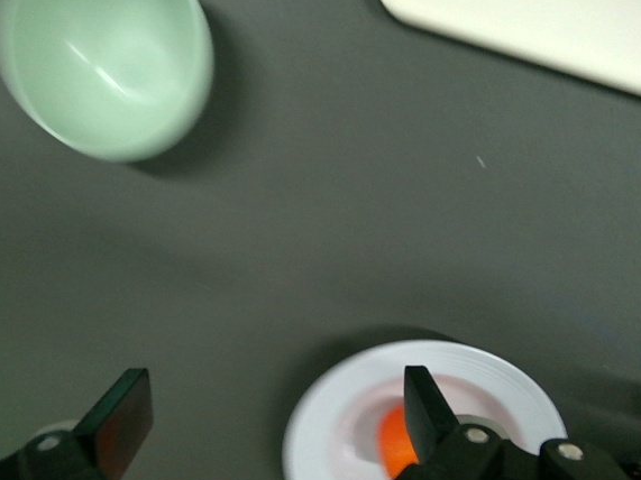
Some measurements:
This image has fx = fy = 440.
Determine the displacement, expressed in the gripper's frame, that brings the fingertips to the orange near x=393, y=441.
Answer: Move the gripper 7.5 centimetres to the right, 10.8 centimetres down and 15.0 centimetres forward.
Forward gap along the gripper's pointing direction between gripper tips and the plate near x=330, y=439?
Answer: Still 18.4 centimetres.
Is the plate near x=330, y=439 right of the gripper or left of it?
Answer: Right.
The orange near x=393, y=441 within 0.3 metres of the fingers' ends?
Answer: yes
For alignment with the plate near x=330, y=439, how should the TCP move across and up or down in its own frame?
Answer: In the gripper frame, pointing the fingers straight at the plate near x=330, y=439 calls for a shift of 3.0 centimetres to the right and 12.6 centimetres down.
